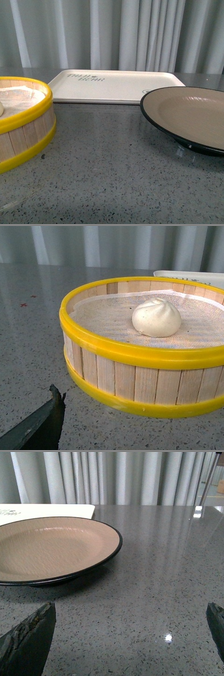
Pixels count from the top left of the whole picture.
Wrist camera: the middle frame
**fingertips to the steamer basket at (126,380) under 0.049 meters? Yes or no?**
No.

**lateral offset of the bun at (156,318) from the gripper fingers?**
Probably 0.014 meters to the right.

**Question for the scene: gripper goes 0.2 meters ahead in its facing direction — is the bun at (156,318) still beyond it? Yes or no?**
No.

